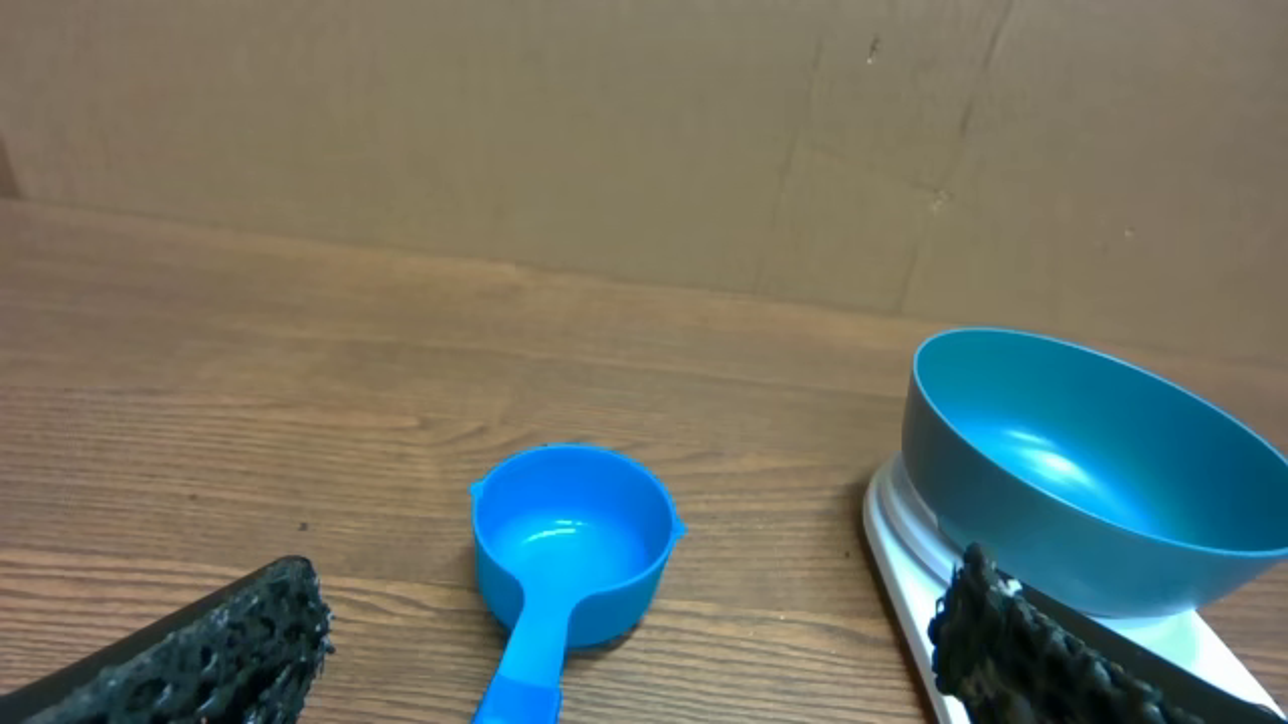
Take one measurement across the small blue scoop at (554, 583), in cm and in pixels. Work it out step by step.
Physical size ≈ 7.2 cm
Opposite edges: (480, 584), (657, 583)
Size in the image = √((657 − 480)² + (584 − 583)²) = 177 px
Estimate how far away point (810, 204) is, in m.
0.597
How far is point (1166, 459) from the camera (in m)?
0.339
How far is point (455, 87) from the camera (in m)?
0.540
